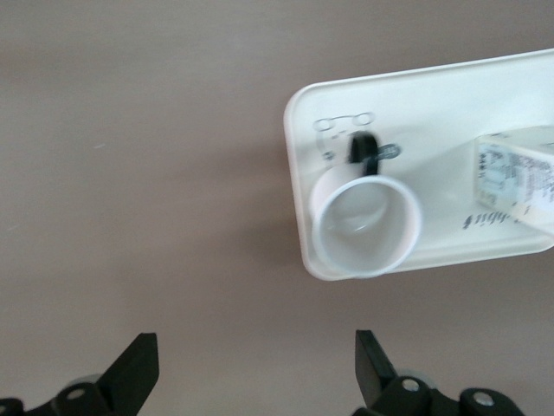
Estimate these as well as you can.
Input: When the cup is dragged toward the photo's centre, which side of it leads, left or right?
Output: Left
Input: If the image were rotated by four quarter turns, would the cup sit on the left or right?
Output: Right
